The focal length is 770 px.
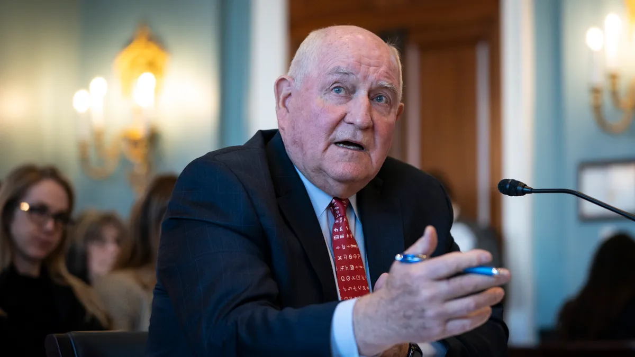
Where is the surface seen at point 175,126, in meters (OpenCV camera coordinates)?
(-1.09, -0.40, 5.88)

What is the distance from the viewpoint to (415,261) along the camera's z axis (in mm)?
1269

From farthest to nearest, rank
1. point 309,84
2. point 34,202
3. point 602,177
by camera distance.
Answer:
1. point 602,177
2. point 34,202
3. point 309,84

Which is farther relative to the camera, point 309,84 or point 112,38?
point 112,38

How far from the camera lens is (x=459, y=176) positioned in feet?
19.3

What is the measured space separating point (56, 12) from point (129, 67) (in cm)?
82

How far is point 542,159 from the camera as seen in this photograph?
206 inches

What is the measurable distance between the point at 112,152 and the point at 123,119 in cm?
27

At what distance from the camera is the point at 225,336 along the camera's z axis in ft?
4.80

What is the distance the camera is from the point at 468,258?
1218mm

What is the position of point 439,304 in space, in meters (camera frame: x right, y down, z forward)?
(0.20, 0.20, 1.23)

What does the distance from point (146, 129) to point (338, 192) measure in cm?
411

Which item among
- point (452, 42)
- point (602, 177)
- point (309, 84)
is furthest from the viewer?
point (452, 42)

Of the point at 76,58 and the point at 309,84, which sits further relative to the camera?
the point at 76,58

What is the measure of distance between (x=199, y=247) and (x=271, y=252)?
174 millimetres

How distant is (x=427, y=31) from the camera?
6.09 metres

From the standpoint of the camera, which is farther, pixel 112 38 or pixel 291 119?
pixel 112 38

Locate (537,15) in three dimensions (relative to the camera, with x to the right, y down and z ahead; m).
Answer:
(1.51, -1.12, 5.28)

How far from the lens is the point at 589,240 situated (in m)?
5.07

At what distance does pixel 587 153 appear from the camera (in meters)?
5.09

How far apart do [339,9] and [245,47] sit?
0.95 metres

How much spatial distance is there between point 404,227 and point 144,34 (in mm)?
4439

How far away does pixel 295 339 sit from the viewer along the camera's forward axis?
141cm
